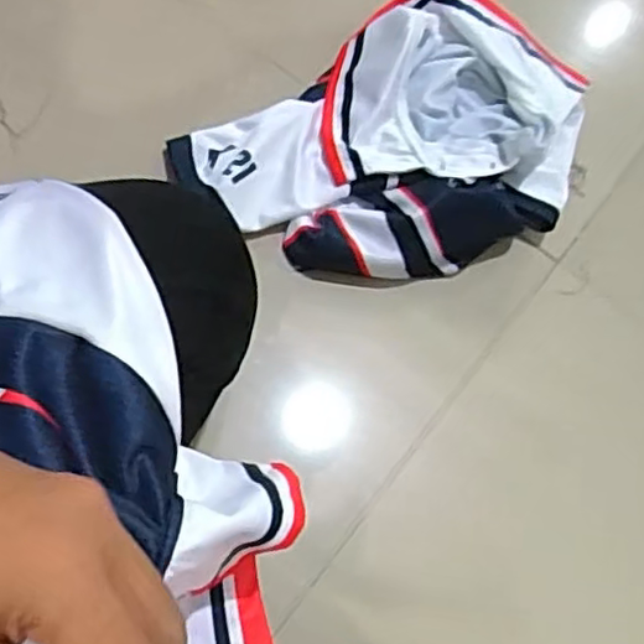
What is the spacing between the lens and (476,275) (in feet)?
2.151

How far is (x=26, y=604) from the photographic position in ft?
0.731

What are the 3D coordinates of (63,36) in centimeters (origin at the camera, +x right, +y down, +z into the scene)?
(-22.5, -24.8, 67.6)

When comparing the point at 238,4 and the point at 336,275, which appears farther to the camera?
the point at 238,4

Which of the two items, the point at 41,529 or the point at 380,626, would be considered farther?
the point at 380,626

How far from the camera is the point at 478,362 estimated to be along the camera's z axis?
2.007 ft

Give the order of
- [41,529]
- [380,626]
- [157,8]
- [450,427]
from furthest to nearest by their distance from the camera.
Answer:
[157,8]
[450,427]
[380,626]
[41,529]

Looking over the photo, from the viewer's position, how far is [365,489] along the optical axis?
565 millimetres

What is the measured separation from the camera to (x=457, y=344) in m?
0.616

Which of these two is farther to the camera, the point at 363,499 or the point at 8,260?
the point at 363,499

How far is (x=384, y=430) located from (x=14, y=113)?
0.391 m

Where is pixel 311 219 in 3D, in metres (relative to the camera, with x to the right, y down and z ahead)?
(-0.011, -0.079, 0.630)

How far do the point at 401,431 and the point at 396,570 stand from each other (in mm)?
96

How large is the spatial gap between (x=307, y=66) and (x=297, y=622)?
1.476 feet

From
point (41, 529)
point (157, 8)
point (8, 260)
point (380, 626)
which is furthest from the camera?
point (157, 8)

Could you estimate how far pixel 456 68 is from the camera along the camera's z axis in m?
0.705

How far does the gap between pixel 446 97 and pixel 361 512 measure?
354 mm

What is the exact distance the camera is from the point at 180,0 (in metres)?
0.723

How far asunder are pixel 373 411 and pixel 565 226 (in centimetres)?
23.1

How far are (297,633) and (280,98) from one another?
0.424 m

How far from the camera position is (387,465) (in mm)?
573

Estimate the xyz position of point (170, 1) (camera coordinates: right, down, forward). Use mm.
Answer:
(-140, -290, 722)

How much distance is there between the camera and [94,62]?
673 mm
